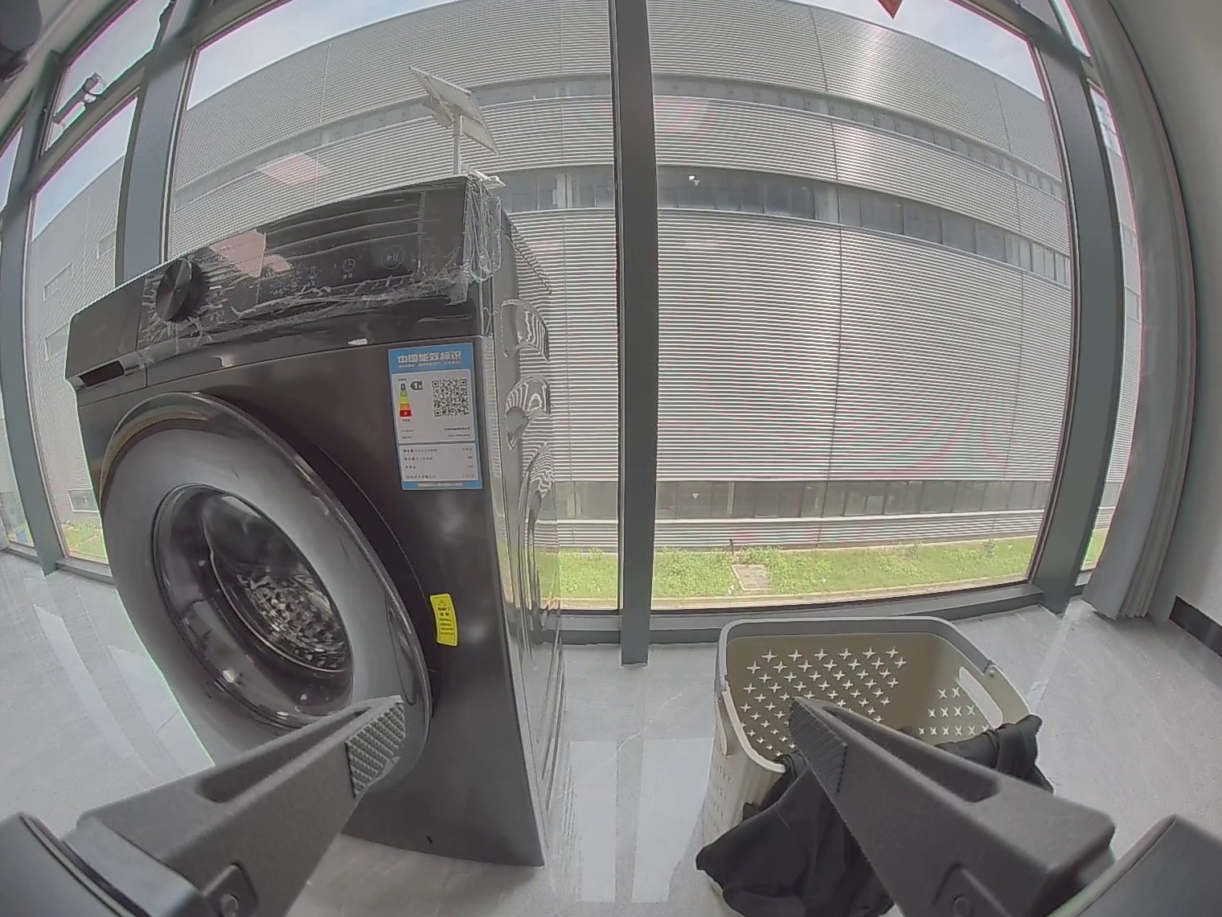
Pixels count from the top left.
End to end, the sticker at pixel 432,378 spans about 107 millimetres.
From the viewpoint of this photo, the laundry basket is 510 millimetres away.
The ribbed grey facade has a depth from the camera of 884 millimetres.
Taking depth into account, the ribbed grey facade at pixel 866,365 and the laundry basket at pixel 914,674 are 723 millimetres apart.
